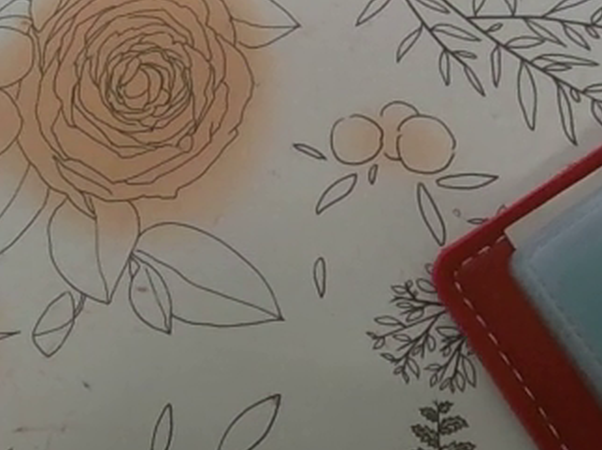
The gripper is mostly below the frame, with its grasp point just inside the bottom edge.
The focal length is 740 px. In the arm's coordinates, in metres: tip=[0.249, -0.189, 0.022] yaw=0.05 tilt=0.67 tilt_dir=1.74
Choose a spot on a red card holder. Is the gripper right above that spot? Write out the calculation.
Red card holder: pixel (543, 363)
Where the gripper would land: (335, 416)
Error right in the image ≈ 0.029 m
Error up in the image ≈ 0.008 m
Image right, in the arm's axes = (cos(yaw), sin(yaw)) = (cos(0.05), sin(0.05)) = (0.999, 0.050)
Image up, in the arm's axes = (-sin(yaw), cos(yaw)) = (-0.050, 0.999)
Move = error right × image right + error up × image up = 0.029 × (0.999, 0.050) + 0.008 × (-0.050, 0.999) = (0.029, 0.009) m
Goal = tip + move = (0.249, -0.189) + (0.029, 0.009) = (0.278, -0.180) m
Distance to move = √(0.029² + 0.009²) = 0.030 m
Lined up (within 0.02 m)? 0.030 ≥ 0.02, so no
